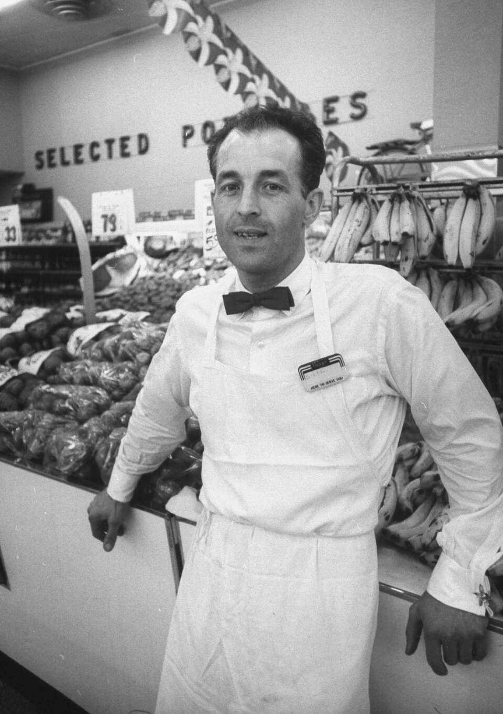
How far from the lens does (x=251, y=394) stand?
134 cm

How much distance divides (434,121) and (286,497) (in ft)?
8.56

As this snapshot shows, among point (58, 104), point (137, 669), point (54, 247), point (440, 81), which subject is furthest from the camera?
point (58, 104)

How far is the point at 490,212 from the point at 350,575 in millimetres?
1538

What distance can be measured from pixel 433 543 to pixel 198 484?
0.81 meters

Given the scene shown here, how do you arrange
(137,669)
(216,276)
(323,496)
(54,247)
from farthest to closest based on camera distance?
(54,247) → (216,276) → (137,669) → (323,496)

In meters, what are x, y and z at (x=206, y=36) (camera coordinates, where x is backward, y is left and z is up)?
(-4.45, 0.33, 2.39)

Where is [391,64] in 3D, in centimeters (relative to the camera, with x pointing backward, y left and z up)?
(-708, -166, 347)

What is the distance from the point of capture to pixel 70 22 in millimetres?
8781

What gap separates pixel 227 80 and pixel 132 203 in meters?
1.81

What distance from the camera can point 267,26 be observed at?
8117mm

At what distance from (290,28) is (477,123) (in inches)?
230

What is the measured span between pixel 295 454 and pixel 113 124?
1021 cm

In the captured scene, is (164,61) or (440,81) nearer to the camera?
(440,81)

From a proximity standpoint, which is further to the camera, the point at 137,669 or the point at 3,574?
the point at 3,574

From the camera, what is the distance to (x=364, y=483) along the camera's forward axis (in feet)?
4.25

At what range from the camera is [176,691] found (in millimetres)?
1478

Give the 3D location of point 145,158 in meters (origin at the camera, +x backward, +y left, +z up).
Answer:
(-9.91, 1.76, 3.29)

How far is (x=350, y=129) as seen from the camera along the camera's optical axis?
757cm

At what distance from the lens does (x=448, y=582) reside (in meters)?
1.22

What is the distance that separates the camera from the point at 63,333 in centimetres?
382

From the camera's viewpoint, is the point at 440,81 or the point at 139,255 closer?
the point at 440,81

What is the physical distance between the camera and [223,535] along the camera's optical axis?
1.41 meters
